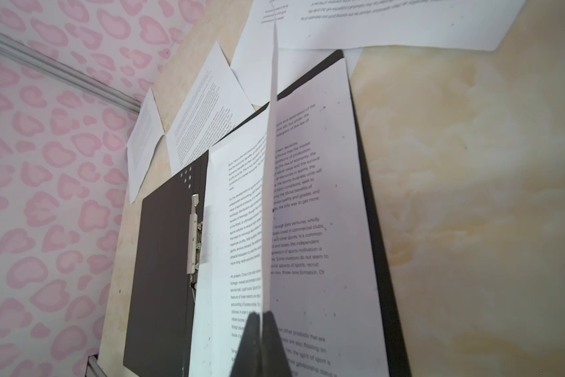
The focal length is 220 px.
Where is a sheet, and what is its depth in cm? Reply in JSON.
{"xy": [452, 23], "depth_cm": 14.0}
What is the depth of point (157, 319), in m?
0.35
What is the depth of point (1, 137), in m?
0.56
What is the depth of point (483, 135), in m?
0.12
